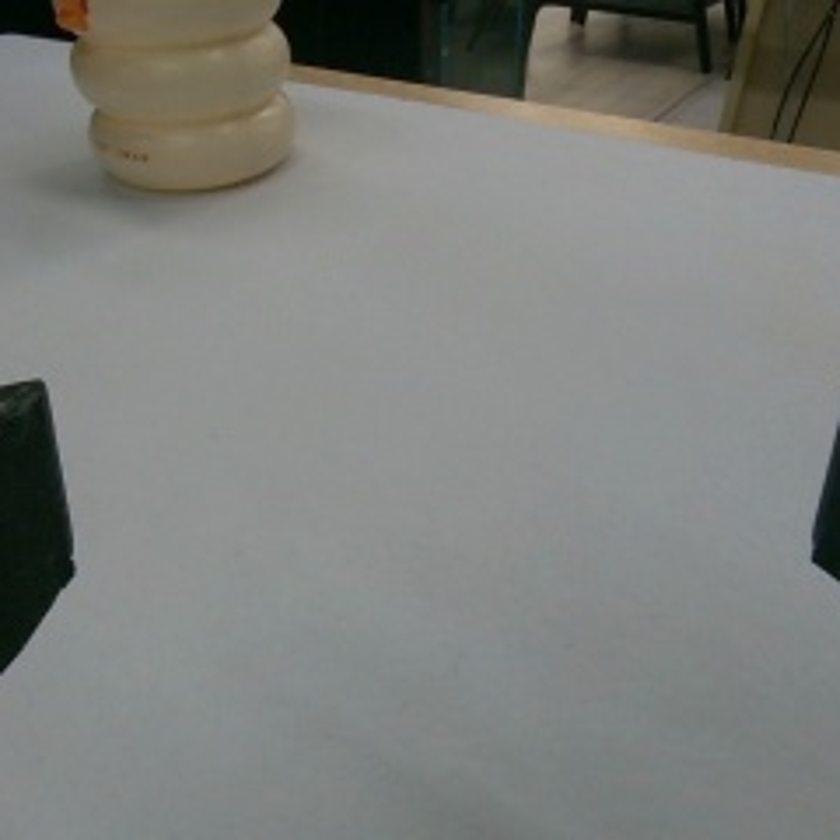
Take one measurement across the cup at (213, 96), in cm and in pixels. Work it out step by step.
Real size ≈ 9.2 cm
Opposite edges: (85, 96), (285, 96)
Apparent size = 285 − 85 = 200 px
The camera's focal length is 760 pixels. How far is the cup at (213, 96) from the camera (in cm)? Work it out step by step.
Depth = focal length × real size / apparent size = 760 × 9.2 / 200 = 35.0 cm
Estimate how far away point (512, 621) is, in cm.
17.1
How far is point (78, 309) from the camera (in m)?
0.28
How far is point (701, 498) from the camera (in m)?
0.20
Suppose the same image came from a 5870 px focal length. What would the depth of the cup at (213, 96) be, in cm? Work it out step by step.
Depth = focal length × real size / apparent size = 5870 × 9.2 / 200 = 270.0 cm
